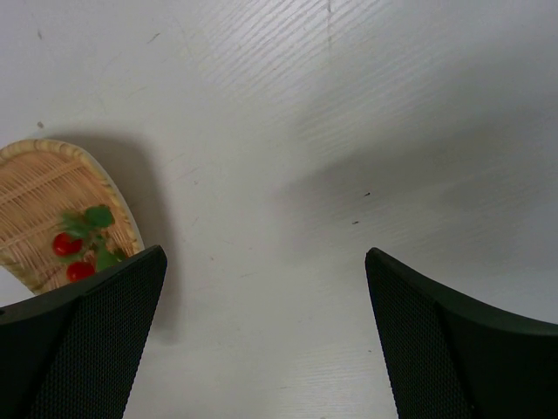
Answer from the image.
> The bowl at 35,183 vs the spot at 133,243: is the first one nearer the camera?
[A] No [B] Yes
A
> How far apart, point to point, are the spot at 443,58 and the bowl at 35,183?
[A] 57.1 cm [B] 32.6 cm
B
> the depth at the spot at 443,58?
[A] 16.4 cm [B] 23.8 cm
A
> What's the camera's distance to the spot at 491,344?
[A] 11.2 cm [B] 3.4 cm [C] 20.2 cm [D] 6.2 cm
D
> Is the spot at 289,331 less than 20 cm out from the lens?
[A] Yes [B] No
B
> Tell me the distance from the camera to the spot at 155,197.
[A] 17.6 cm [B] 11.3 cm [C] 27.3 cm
C
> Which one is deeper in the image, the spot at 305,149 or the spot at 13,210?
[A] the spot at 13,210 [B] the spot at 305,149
A
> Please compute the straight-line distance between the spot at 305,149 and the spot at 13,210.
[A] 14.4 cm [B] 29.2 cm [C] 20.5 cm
B
